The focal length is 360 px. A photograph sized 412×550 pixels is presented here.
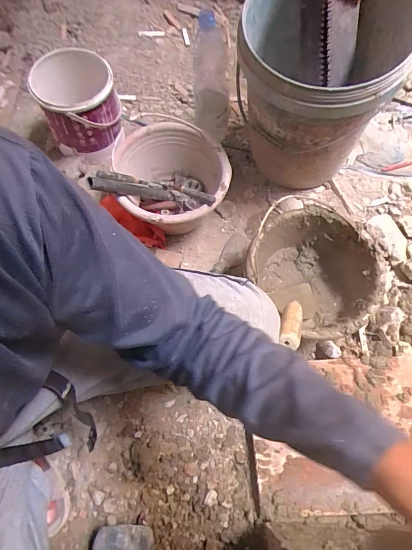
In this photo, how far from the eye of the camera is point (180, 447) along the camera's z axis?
2.211 feet

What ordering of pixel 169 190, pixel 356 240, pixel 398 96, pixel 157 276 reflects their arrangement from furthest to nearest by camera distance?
pixel 398 96, pixel 169 190, pixel 356 240, pixel 157 276

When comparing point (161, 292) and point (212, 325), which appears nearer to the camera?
point (161, 292)

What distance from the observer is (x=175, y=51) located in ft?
3.658

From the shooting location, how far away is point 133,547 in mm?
562

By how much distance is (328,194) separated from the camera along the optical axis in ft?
3.135

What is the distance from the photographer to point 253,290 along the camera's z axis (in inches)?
20.08

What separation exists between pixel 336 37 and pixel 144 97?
584 millimetres

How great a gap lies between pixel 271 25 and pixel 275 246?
473mm

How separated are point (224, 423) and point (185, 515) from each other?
16.6 centimetres

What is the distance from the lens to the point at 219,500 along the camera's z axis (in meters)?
0.629

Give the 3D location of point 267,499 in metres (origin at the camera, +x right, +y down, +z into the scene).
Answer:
(0.106, 0.383, 0.610)

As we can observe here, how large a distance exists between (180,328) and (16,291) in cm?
13.6

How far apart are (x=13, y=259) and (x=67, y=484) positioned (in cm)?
61.3

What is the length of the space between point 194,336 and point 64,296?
12.3cm

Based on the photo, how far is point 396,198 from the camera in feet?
3.046

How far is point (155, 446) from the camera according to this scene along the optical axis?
67.2 cm

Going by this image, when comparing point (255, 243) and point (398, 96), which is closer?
point (255, 243)

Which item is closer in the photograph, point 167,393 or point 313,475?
point 313,475

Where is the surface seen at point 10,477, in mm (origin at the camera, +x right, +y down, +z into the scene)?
(-250, 259, 458)

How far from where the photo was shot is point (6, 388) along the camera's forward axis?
0.921 ft

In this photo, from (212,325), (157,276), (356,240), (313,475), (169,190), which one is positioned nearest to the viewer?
(157,276)

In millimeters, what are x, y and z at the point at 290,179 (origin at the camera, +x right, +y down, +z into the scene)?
(213, -240, 899)
